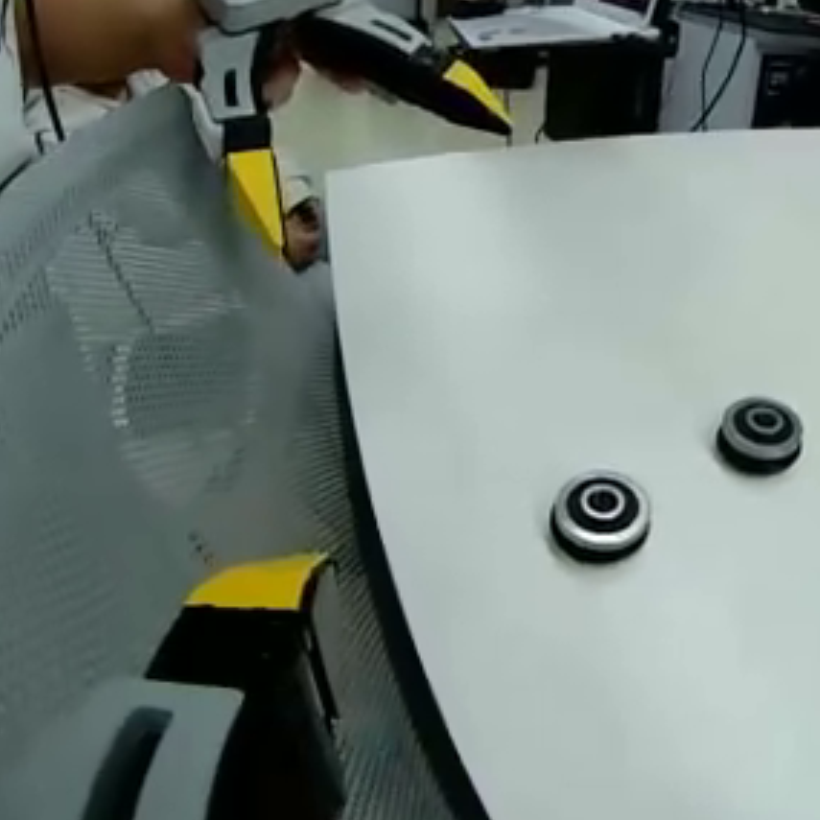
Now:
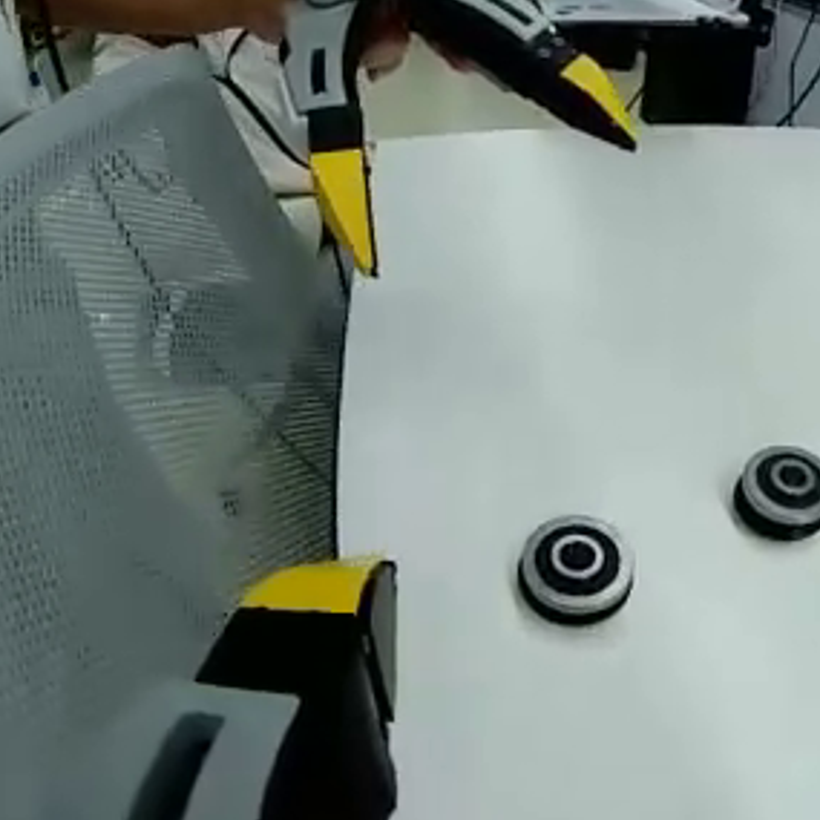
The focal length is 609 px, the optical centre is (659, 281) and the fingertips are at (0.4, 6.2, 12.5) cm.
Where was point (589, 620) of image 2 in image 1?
[619, 556]
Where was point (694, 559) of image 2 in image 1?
[694, 497]
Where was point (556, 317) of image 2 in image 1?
[515, 315]
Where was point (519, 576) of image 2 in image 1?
[551, 525]
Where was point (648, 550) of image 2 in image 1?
[657, 492]
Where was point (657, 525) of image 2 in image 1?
[658, 470]
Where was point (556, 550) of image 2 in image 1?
[585, 499]
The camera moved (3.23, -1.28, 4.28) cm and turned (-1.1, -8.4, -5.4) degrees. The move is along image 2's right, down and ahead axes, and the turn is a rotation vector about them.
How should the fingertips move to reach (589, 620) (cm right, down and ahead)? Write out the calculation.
Same point in image 1: (619, 556)
Lens distortion: noticeable, but triangulation still works here
Corrected for the turn = (619, 556) rotated by (1.1, 8.4, 5.4) degrees = (683, 541)
Parallax in x = 683 - 589 = 94 px
Pixels from centre = 683 - 659 = 24 px
Depth = (focal length * move right - pixels from centre * move ahead) / parallax = (609 * 3.23 - 24 * 4.28) / 94 = (1967.07 - 102.72) / 94 = 1864.35 / 94 = 19.8 cm
Right of the camera ≈ -2.6 cm
Down from the camera ≈ 12.5 cm
From the fingertips = (right, down, depth) - fingertips = (-2.6, 12.5, 19.8) - (0.4, 6.2, 12.5) = (-3.0, 6.3, 7.3) cm
Is that point where the fingertips would close? no
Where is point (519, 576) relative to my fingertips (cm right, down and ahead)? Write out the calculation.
Same point in image 1: (551, 525)
Lens distortion: noticeable, but triangulation still works here
Corrected for the turn = (551, 525) rotated by (1.1, 8.4, 5.4) degrees = (620, 501)
Parallax in x = 620 - 519 = 101 px
Pixels from centre = 620 - 659 = -39 px
Depth = (focal length * move right - pixels from centre * move ahead) / parallax = (609 * 3.23 - (-39) * 4.28) / 101 = (1967.07 - (-166.92)) / 101 = 2133.99 / 101 = 21.1 cm
Right of the camera ≈ -5.4 cm
Down from the camera ≈ 11.4 cm
From the fingertips = (right, down, depth) - fingertips = (-5.4, 11.4, 21.1) - (0.4, 6.2, 12.5) = (-5.8, 5.2, 8.6) cm
Is that point where the fingertips would close? no
